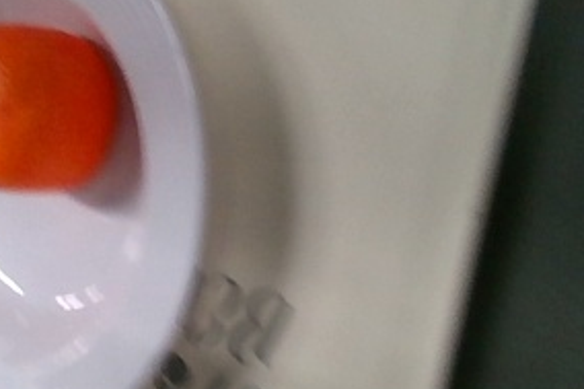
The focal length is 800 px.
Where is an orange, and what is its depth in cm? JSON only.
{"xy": [27, 97], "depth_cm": 29.3}
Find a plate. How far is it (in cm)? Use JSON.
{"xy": [27, 307], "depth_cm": 37.2}
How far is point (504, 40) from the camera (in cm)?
24.1
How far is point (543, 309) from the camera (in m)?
0.237
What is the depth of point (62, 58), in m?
0.302
